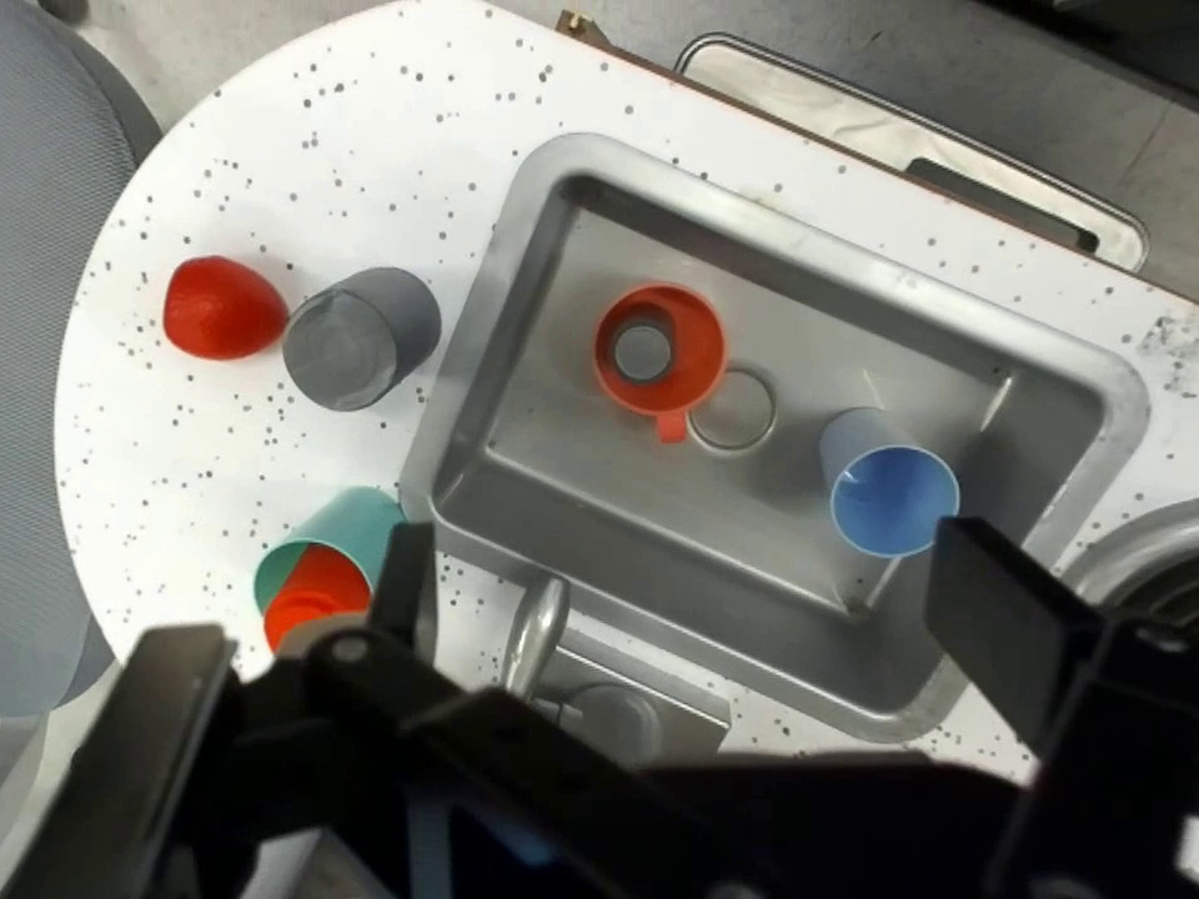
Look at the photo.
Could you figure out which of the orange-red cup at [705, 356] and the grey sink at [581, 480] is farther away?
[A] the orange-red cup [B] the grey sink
B
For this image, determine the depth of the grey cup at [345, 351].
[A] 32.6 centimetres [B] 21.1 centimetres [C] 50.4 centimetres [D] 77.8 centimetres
A
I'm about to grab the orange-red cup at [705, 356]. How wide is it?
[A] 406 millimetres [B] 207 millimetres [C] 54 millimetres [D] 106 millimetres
C
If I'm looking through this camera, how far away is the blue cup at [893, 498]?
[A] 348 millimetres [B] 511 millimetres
A
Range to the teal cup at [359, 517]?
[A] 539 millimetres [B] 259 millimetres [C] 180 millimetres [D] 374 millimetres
D
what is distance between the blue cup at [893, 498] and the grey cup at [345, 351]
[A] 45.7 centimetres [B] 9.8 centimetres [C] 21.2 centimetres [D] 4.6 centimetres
C
